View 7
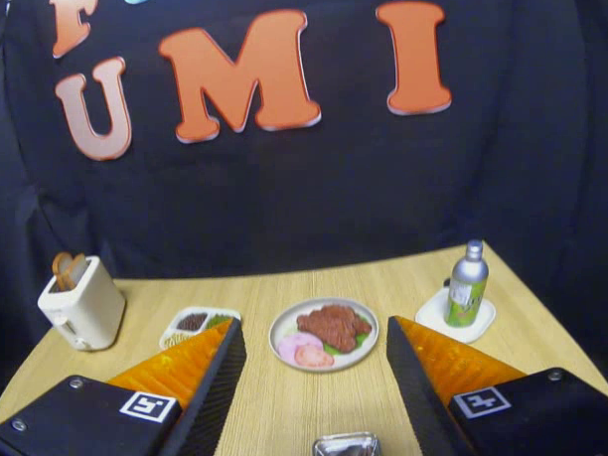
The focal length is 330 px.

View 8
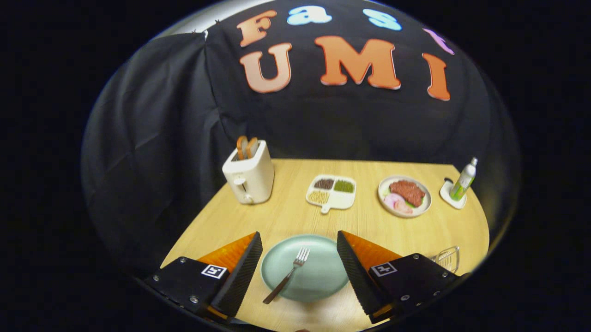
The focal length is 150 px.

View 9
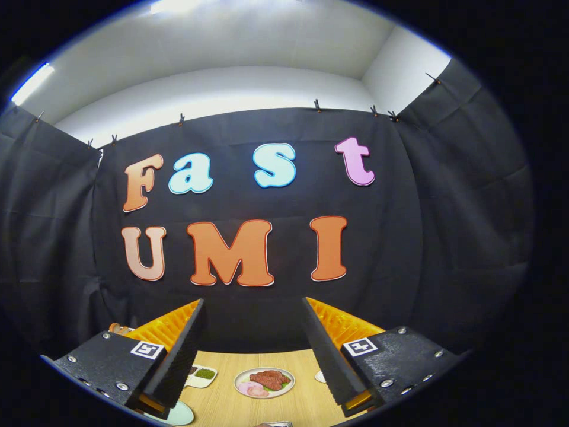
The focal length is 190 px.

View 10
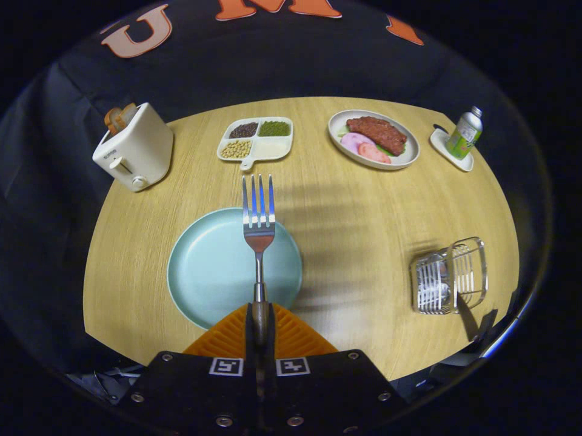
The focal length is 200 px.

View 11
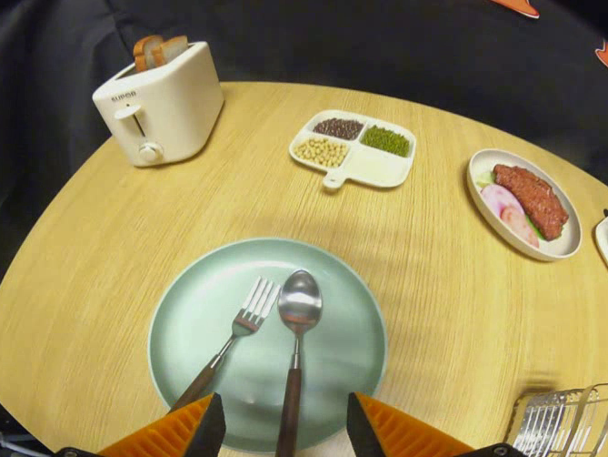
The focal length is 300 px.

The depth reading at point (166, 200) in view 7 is 34 inches.
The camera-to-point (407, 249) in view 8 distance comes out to 11 inches.
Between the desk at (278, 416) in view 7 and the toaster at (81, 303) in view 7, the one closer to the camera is the desk.
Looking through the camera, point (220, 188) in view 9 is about 33 inches away.
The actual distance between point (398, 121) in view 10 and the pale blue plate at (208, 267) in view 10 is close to 24 inches.
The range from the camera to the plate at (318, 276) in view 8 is 10 inches.
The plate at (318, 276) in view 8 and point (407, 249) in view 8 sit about 10 inches from each other.
